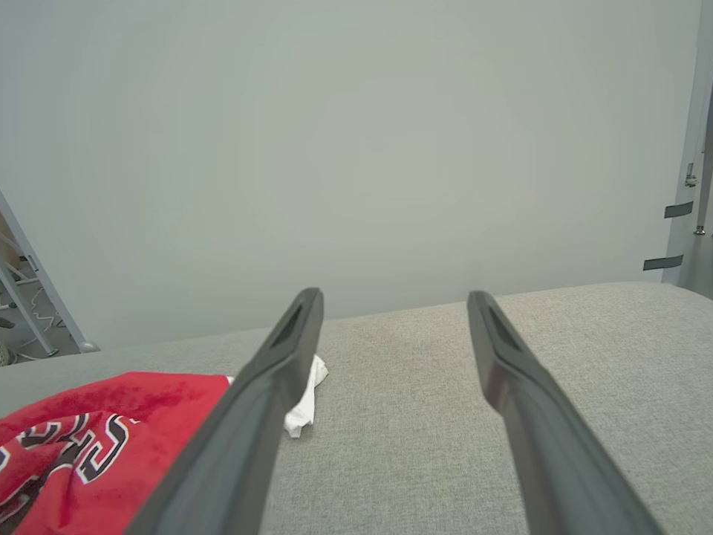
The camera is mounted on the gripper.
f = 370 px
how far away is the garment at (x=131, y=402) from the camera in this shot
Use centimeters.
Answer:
30.3 cm from the camera.
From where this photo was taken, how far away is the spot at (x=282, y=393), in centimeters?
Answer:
8.2 cm.
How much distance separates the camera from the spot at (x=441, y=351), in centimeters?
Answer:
Somewhere near 36.4 cm.
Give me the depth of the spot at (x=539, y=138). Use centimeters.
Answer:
Maybe 53.4 cm.
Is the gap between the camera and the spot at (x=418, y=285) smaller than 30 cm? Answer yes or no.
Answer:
no
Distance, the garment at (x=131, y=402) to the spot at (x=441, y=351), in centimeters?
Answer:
Somewhere around 27.5 cm.
